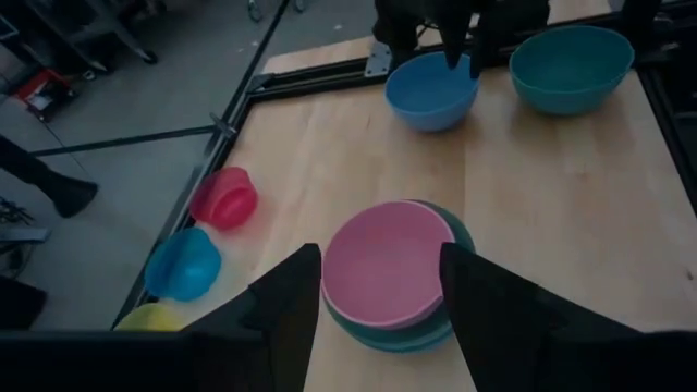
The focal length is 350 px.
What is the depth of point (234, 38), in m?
2.950
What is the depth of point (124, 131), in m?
2.618
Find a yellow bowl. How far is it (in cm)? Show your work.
Position in the image: (150, 317)
Endpoints: (124, 317), (178, 317)
Apparent span = 178 - 124 = 54 px
Actual span ≈ 8.0 cm
Distance from the camera = focal length × actual span / apparent span = 350 × 8.0 / 54 = 51.9 cm
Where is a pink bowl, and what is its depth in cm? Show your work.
Position in the image: (223, 201)
Endpoints: (193, 215), (253, 185)
Apparent span = √((253 - 193)² + (215 - 185)²) = 67 px
Actual span ≈ 11.4 cm
Distance from the camera = focal length × actual span / apparent span = 350 × 11.4 / 67 = 59.6 cm
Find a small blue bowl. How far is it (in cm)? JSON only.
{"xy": [182, 268], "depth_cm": 58.3}
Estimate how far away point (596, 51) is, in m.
0.517
